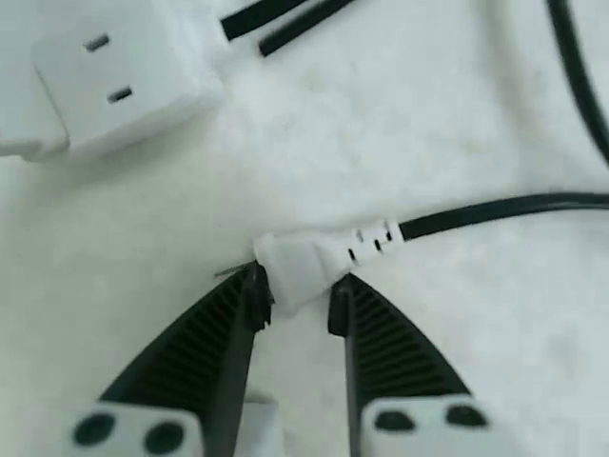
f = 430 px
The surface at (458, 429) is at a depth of 2.9 inches.
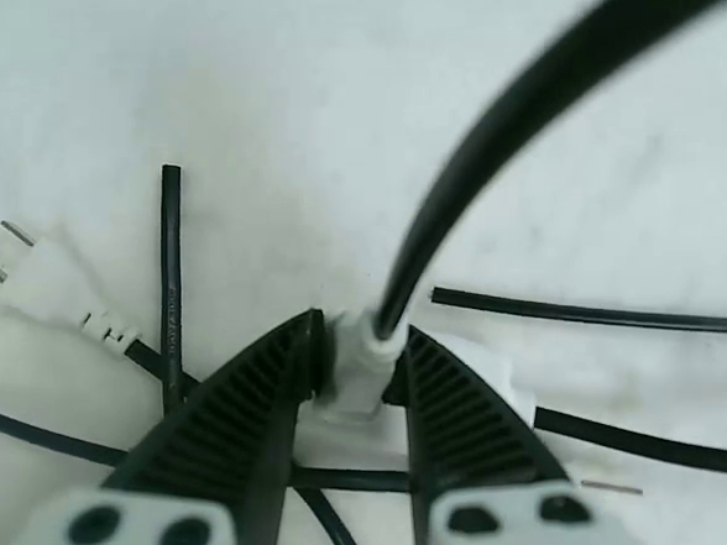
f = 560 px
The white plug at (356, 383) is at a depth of 4.9 inches.
